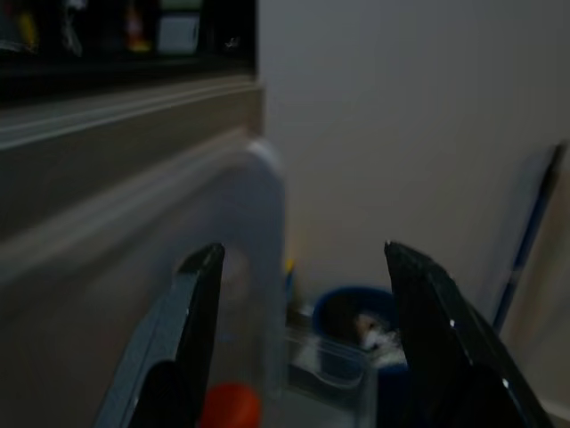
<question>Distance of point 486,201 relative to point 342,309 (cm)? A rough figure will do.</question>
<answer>41 cm</answer>
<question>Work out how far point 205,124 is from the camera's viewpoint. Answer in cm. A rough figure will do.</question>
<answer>20 cm</answer>
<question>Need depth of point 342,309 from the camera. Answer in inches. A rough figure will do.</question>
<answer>34 in</answer>
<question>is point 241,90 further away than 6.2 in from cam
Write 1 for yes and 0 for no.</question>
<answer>1</answer>
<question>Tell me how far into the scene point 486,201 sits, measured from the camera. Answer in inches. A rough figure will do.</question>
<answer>30 in</answer>
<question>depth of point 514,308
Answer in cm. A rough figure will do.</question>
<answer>82 cm</answer>
